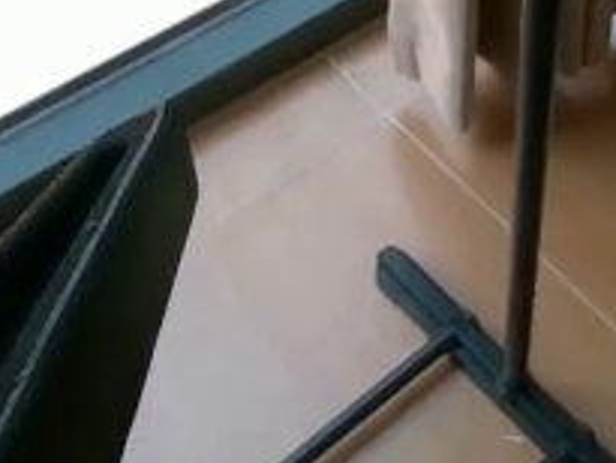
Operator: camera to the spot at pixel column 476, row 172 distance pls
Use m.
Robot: Approx. 1.120 m
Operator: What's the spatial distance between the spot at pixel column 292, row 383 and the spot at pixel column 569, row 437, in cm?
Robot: Approx. 27.9 cm
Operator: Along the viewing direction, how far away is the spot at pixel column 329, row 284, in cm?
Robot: Approx. 106.4 cm
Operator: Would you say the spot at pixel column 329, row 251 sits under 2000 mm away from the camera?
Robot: Yes
